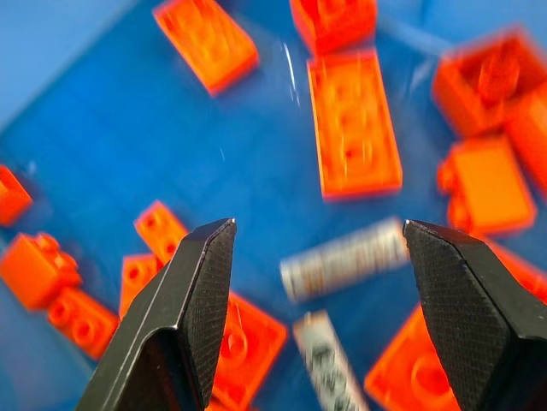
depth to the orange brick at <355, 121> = 14.9 centimetres.
